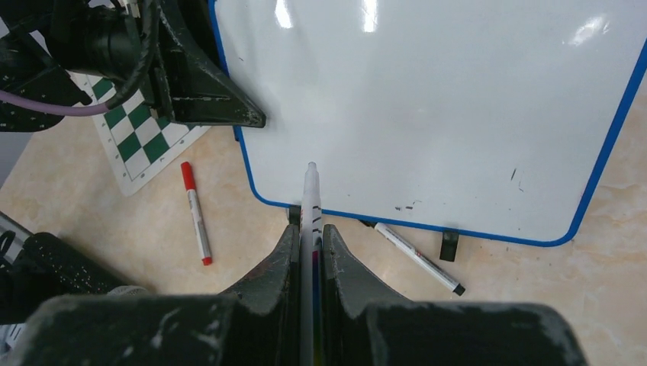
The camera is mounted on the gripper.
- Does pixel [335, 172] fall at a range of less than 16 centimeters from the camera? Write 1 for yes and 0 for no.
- 0
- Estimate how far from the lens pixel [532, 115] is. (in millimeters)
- Close to 219 millimeters.
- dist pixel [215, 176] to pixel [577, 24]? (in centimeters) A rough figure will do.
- 38 centimeters or so.
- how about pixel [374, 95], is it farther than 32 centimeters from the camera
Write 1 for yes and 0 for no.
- 0
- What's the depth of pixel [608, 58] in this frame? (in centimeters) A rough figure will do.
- Looks like 20 centimeters.
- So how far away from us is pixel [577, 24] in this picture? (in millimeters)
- About 197 millimeters.
